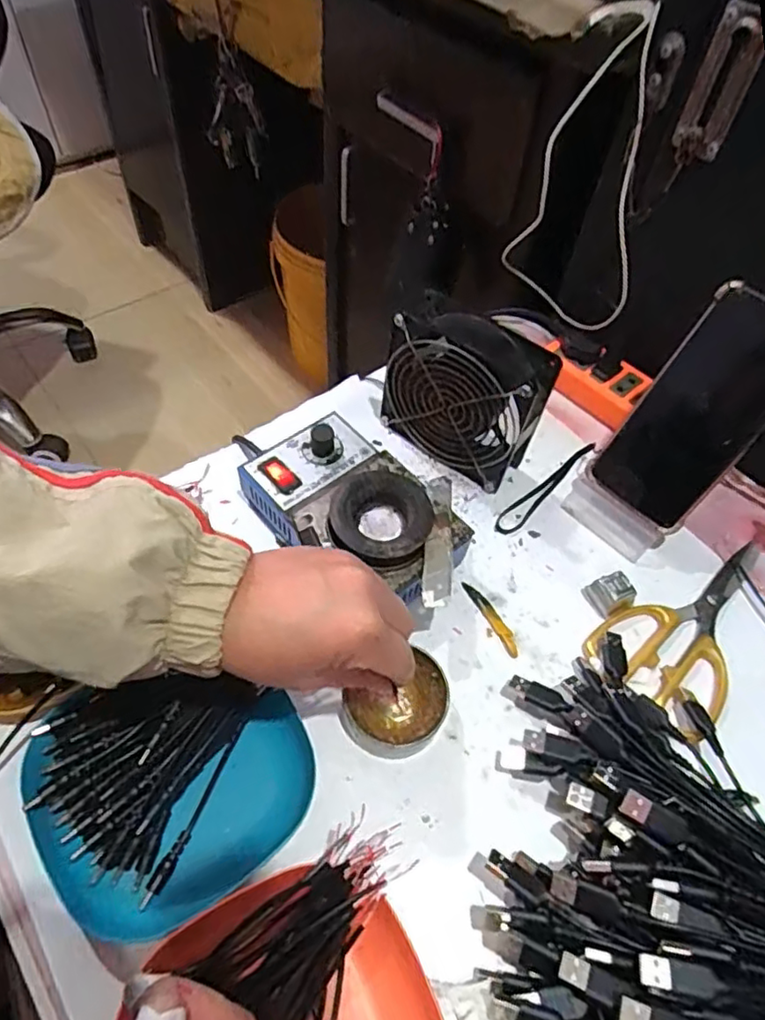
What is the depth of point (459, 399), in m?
0.460
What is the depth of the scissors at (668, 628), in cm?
44.9
